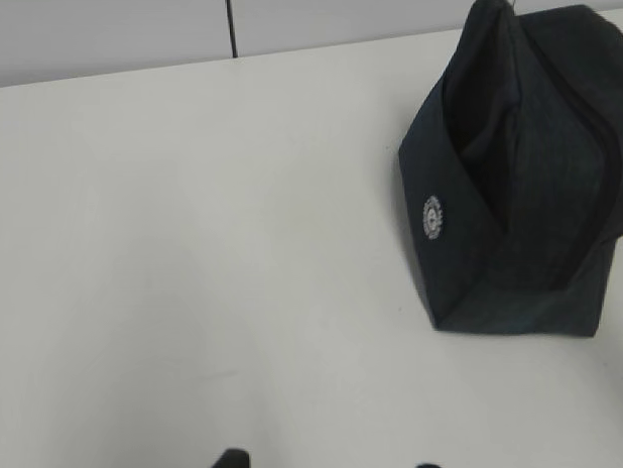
What's the distance between the spot at pixel (x=142, y=336) and the bag @ (x=521, y=204) (centimeters)? No need to be exact.
Answer:
28 centimeters
Is the camera more than 19 centimeters away from the bag @ (x=521, y=204)?
Answer:
yes
What's the camera depth reading for the spot at pixel (x=87, y=240) (centimeters)? No need to be exact.
Answer:
43 centimeters
What's the z-distance of the spot at pixel (x=423, y=377) from the camera (centimeters)? No need to be exact.
Answer:
36 centimeters
Let me know the depth of the spot at pixel (x=142, y=336). Give it in centimeters. No need to be exact.
Answer:
38 centimeters
Depth to the spot at pixel (x=368, y=98), please. Give it in centimeters. No need to be exact.
Answer:
51 centimeters
